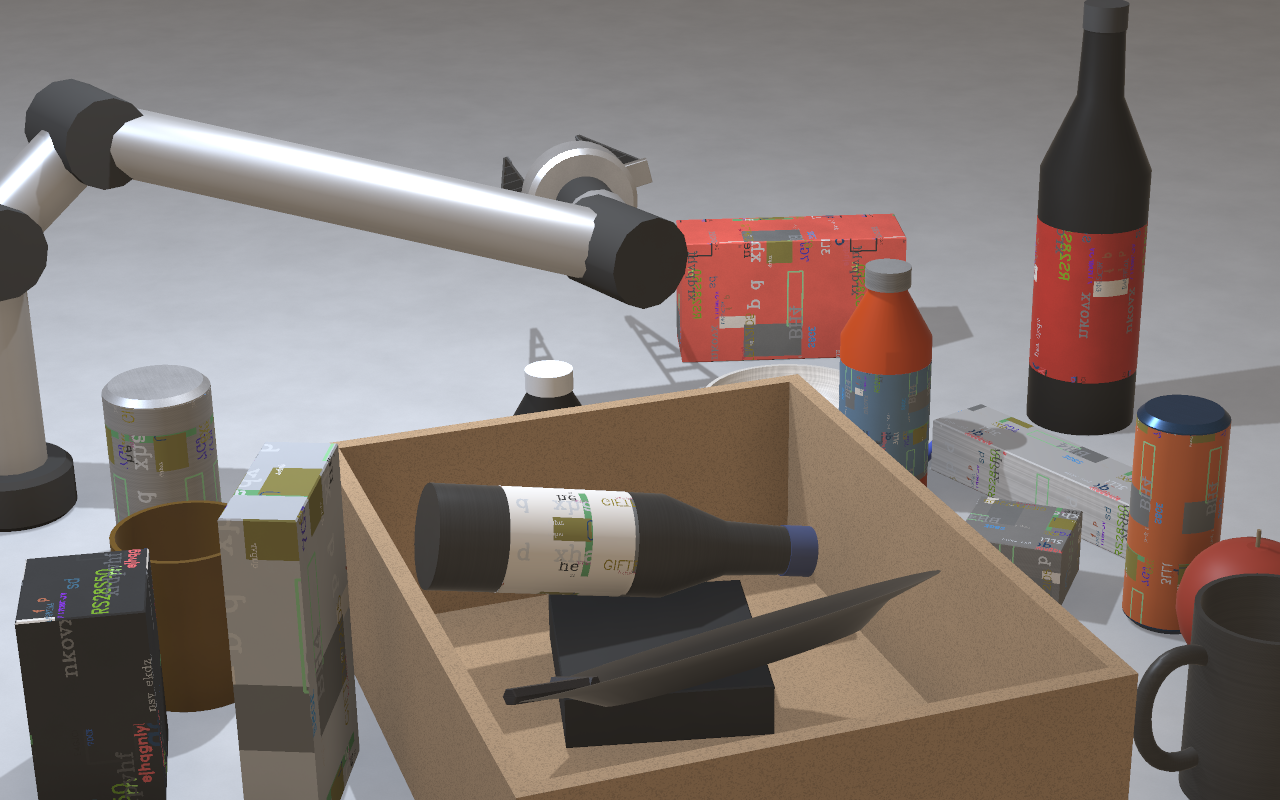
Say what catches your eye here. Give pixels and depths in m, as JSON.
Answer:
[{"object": "bottle", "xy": [889, 366], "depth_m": 1.455}, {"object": "box", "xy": [93, 677], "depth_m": 1.137}]

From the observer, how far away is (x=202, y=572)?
1.229 metres

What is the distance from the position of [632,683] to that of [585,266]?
422 millimetres

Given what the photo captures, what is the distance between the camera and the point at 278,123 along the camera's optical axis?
7.854 ft

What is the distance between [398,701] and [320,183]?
1.297 feet

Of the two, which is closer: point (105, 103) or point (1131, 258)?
point (105, 103)

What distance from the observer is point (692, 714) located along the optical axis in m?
1.211

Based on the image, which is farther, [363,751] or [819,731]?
[363,751]

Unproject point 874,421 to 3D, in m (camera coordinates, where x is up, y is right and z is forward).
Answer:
(-0.014, 0.153, 1.471)

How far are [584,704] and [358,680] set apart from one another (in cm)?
15.5

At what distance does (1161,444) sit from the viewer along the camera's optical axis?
1.282 meters

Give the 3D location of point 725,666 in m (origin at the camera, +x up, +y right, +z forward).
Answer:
(-0.126, 0.040, 1.062)

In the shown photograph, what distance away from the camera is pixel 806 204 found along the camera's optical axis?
6.912 ft

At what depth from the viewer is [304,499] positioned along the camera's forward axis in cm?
108.5

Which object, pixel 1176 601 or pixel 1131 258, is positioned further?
pixel 1131 258

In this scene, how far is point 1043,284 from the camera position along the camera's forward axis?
1.578 meters

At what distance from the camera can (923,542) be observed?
4.022 ft

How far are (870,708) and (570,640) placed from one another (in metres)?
0.171
